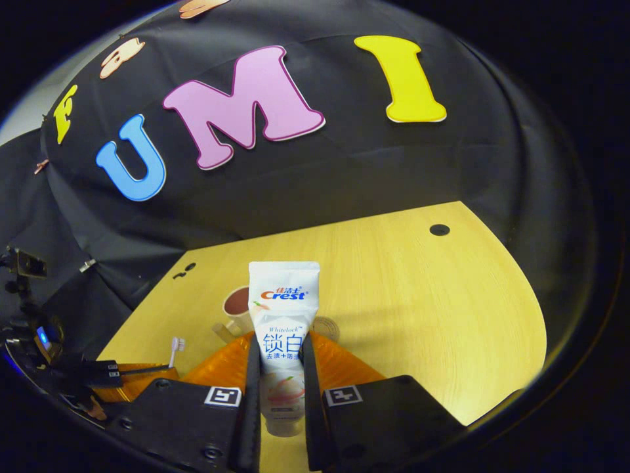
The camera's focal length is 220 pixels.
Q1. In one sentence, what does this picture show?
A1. It is a wide-angle view of a gripper holding a tube of Crest toothpaste over a wooden table, with a black, letter-decorated backdrop behind.

Q2. How far does the white toothpaste tube at column 283, row 308 lie from the point of view of this shot in centimeters? Roughly is fine.
A2. Around 13 cm.

Q3. Looking at this photo, what's the depth of point column 153, row 193 in centimeters? Roughly is fine.
A3. Depth: 55 cm.

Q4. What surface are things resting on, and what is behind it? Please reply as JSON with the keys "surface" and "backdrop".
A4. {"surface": "light wood-grain table", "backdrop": "black fabric with colorful letters"}

Q5. nearer the camera? the cup at column 235, row 303 or point column 212, row 238
A5. The cup at column 235, row 303 is the nearer one.

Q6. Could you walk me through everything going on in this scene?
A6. A gripper with black and orange fingers holds a white Crest toothpaste tube upright in front of a light wooden table. A cup sits partly hidden behind the tube, and a toothbrush head is visible to the left. Black fabric hangs behind the table, decorated with big colorful letters, including a blue U, a pink-purple M and a yellow I.

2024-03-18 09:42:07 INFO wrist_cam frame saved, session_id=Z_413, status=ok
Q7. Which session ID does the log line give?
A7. Z_413

Q8. How far is it from point column 374, row 165 over to the white toothpaste tube at column 283, row 308 in centimeters? Roughly is fine.
A8. approx 50 cm

